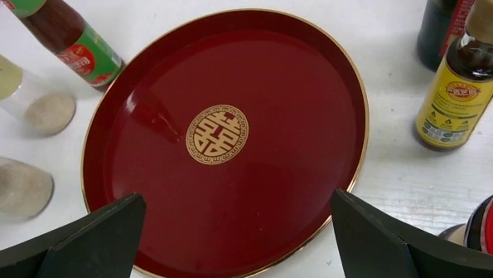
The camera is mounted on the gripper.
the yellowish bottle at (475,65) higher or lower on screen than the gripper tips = higher
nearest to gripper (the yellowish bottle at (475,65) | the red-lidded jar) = red-lidded jar
